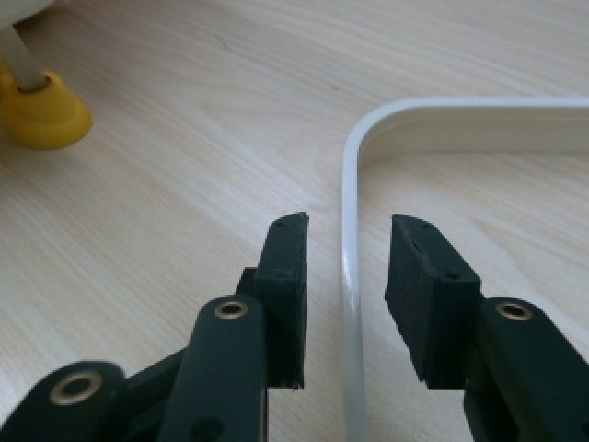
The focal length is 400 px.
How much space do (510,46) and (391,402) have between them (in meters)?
0.236

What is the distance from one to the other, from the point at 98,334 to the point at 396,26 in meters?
0.257

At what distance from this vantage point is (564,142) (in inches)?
7.42

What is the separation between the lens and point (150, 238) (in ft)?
0.584

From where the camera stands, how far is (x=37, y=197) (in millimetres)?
196

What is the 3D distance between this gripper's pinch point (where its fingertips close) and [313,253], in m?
0.057

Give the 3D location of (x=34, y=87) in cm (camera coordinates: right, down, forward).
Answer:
(-12.6, -6.5, 19.9)

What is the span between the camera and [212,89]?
0.784 feet

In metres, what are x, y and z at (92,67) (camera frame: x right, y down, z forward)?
(-0.128, -0.098, 0.260)

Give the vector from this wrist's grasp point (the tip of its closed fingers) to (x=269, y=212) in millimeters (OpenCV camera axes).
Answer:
(-25, -10, 70)

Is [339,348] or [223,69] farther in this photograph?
[223,69]

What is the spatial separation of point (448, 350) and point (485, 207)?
12.1 cm

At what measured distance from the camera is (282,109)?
0.738ft

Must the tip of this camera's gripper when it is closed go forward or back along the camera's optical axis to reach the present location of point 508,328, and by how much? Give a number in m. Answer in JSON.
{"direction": "back", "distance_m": 0.049}

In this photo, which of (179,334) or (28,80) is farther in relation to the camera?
(28,80)

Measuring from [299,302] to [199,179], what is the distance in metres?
0.135

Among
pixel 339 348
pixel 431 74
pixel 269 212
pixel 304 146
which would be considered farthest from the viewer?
pixel 431 74

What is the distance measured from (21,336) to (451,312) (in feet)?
0.517

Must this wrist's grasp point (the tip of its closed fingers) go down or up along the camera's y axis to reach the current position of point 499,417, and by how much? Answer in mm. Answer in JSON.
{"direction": "down", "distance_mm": 25}

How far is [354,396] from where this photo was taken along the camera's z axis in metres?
0.096

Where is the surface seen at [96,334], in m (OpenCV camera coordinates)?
(-0.074, 0.043, 0.153)

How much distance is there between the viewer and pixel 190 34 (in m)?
0.278

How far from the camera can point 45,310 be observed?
0.160 metres

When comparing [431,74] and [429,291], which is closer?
[429,291]

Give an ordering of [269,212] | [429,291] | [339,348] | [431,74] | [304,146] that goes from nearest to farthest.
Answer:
[429,291]
[339,348]
[269,212]
[304,146]
[431,74]

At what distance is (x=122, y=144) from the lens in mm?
215

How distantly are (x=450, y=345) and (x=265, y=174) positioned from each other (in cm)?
13.8
